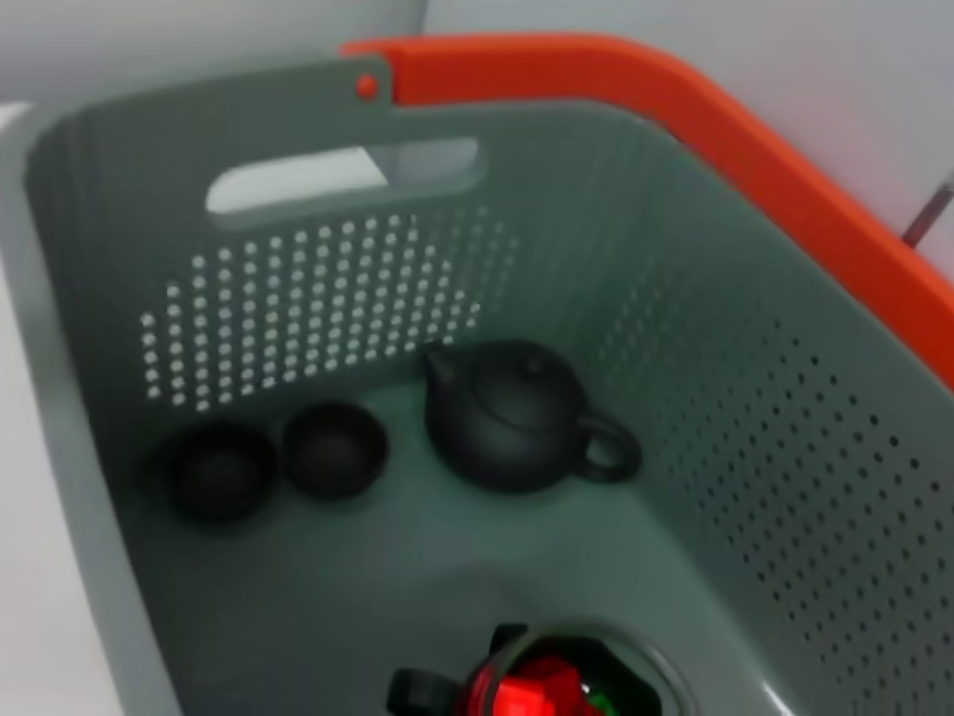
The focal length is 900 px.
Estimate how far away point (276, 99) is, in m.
0.298
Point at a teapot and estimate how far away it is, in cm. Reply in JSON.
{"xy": [512, 421], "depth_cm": 40.3}
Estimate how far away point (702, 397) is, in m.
0.391
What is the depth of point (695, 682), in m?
0.389
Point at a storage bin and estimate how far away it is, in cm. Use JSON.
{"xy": [631, 227], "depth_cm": 39.2}
